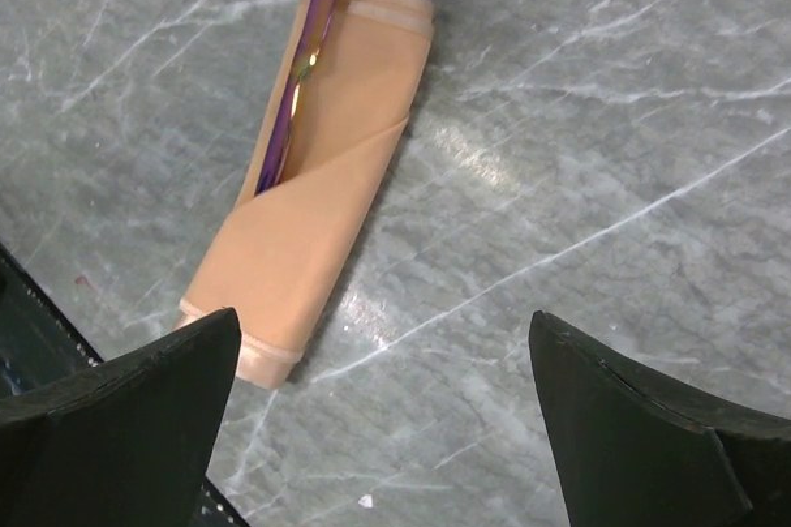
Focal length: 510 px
Query: How long is a straight line from the fingertips to the serrated iridescent purple knife at pixel (321, 5)? A rough figure will do.
Result: Measured from the fingertips, the serrated iridescent purple knife at pixel (321, 5) is 8 inches away.
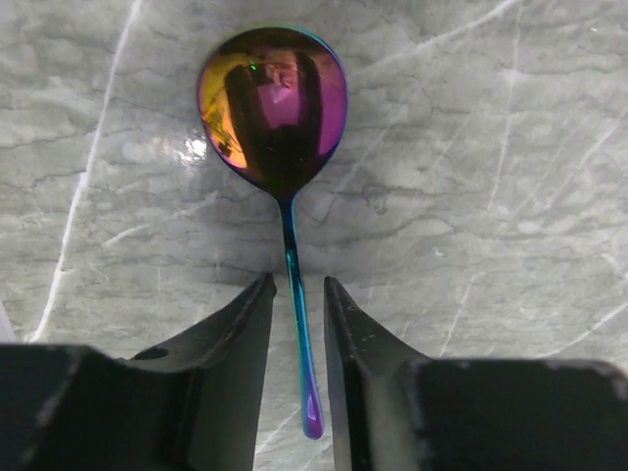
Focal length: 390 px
Query: How long is a straight line from the fingertips to the round-bowled spoon at pixel (273, 97)? A rough figure will do.
Result: Measured from the fingertips, the round-bowled spoon at pixel (273, 97) is 3 inches away.
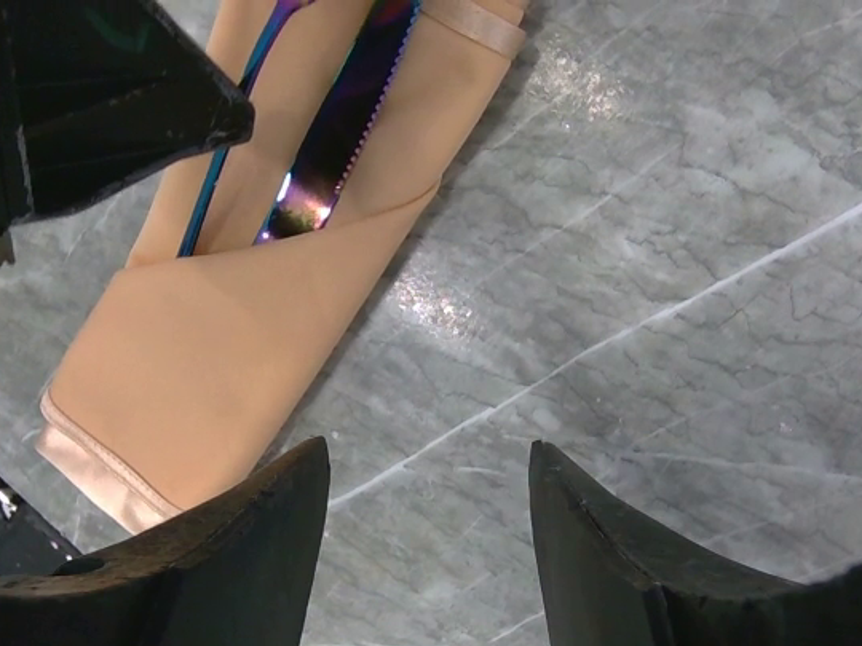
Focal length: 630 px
Query: How long is a straight line from the fingertips to the napkin at pixel (189, 366)? A rough figure will do.
Result: Measured from the fingertips, the napkin at pixel (189, 366) is 5 inches away.
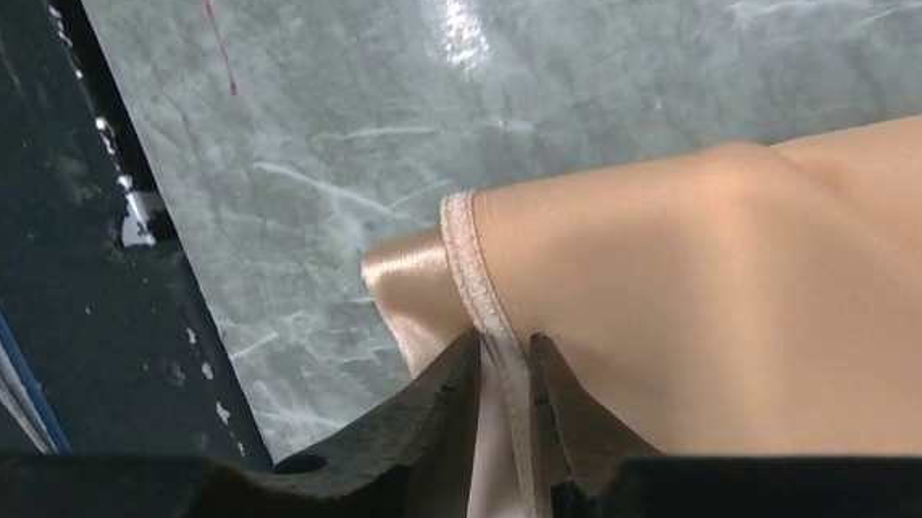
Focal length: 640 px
Query: How long is a straight line from the fingertips to the cloth at pixel (804, 296)? A rough figure will do.
Result: Measured from the fingertips, the cloth at pixel (804, 296) is 3 inches away.
